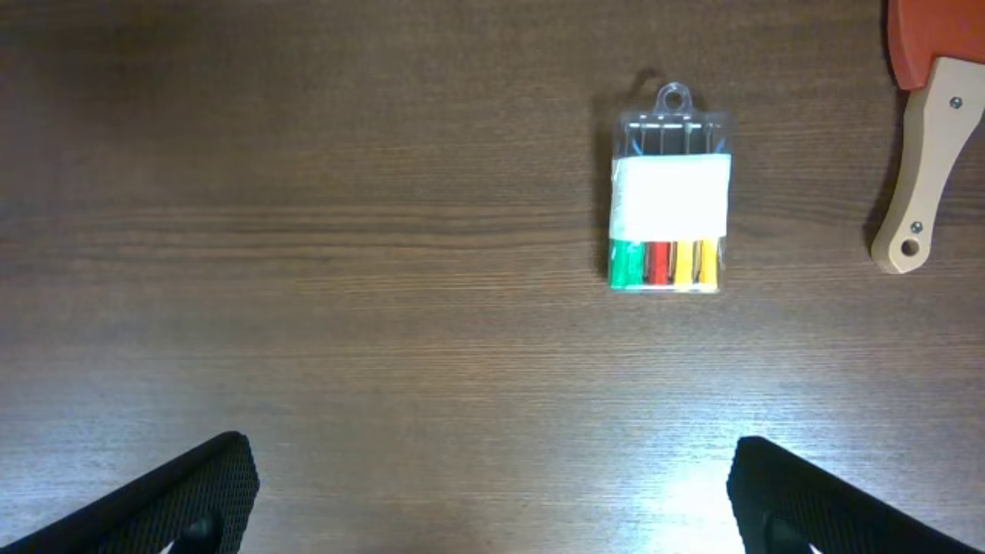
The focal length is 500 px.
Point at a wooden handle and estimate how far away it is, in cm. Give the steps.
Pixel: (945, 106)
Edge pixels: (890, 271), (961, 61)
Span in the image = sqrt((961 - 890)**2 + (271 - 61)**2) = 222 px
Real span ~ 13.0 cm
Depth = focal length * real span / span in the image = 500 * 13.0 / 222 = 29.3 cm
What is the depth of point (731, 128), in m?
0.321
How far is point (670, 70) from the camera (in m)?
0.322
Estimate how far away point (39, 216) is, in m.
0.353
